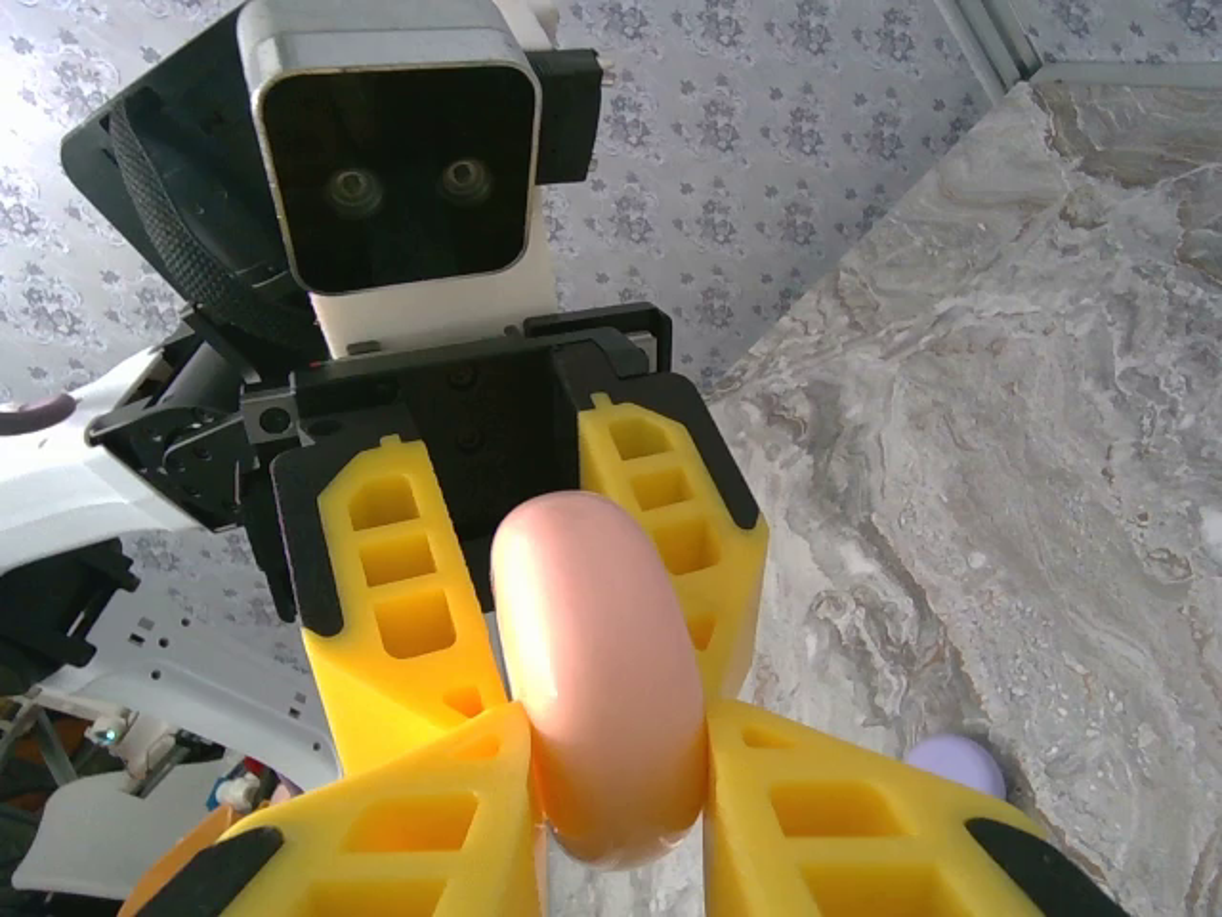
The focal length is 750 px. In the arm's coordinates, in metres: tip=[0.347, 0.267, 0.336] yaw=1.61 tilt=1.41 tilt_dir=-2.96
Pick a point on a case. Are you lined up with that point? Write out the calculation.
Case: pixel (596, 650)
Spot straight below the gripper: (622, 741)
Offset right in the picture ≈ 0.013 m (as if seen from straight overhead; perspective puts the point's pixel left of the landing spot)
Offset up in the picture ≈ -0.004 m
Picture right, in the arm's axes = (cos(yaw), sin(yaw)) = (cos(1.61), sin(1.61)) = (-0.039, 0.999)
Picture up, in the arm's axes = (-sin(yaw), cos(yaw)) = (-0.999, -0.039)
Move = offset right * picture right + offset up * picture up = 0.013 * (-0.039, 0.999) + (-0.004) * (-0.999, -0.039) = (0.003, 0.013) m
New position = tip + move = (0.347, 0.267) + (0.003, 0.013) = (0.350, 0.280) m
Distance to move = sqrt(0.003^2 + 0.013^2) = 0.013 m
Lined up (within 0.02 m)? 0.013 < 0.02, so yes
